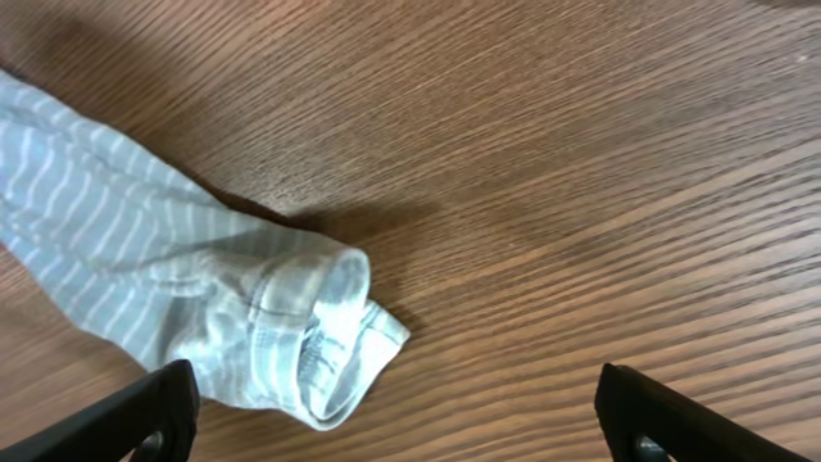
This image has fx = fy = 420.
Along the approach axis only, how far from the fingertips to the cloth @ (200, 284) (centimeters)? 9.2 cm
Test item: indicate whether the cloth is located left or right of the gripper. left
